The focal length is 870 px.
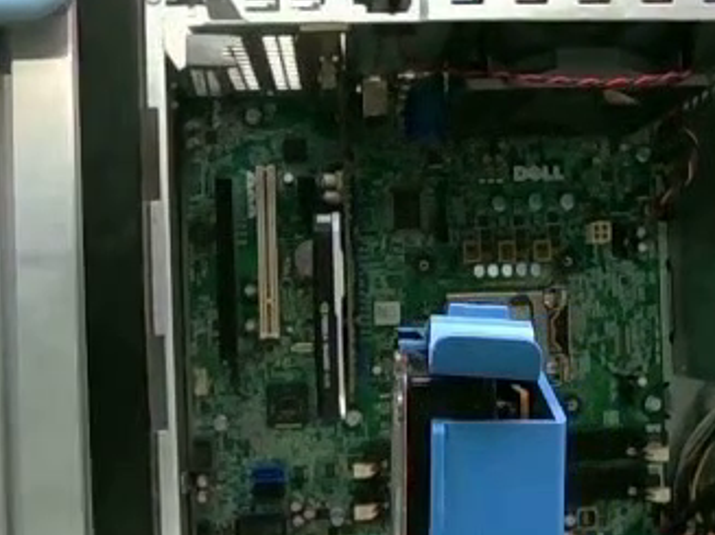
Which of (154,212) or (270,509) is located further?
(270,509)

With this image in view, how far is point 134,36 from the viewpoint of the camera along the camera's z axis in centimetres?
29.0

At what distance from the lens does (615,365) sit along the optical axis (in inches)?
17.37

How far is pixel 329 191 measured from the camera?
38.7 cm

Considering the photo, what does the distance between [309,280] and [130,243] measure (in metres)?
0.161

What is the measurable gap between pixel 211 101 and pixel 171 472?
0.716 ft

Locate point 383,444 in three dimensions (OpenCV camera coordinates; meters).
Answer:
(0.014, 0.090, 0.435)

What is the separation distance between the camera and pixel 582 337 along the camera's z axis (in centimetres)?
44.1

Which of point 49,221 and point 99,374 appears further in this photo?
point 49,221

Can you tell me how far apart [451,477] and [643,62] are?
0.764ft

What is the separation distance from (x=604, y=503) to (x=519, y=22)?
0.854 ft

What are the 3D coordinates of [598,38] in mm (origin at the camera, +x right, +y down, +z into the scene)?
(85, -81, 302)

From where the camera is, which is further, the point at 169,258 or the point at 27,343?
the point at 27,343

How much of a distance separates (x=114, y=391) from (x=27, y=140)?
0.226 meters

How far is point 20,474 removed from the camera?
1.476 feet

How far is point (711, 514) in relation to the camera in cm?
43.1

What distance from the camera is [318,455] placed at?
435mm

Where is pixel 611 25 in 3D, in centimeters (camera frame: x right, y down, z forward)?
(8.7, -8.3, 29.4)

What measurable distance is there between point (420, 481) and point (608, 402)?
1.100 feet

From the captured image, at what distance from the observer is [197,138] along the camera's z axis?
0.443m

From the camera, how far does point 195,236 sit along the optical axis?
1.443ft

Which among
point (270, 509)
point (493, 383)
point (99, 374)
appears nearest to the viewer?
point (493, 383)

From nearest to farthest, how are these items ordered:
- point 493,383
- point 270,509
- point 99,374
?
point 493,383
point 99,374
point 270,509
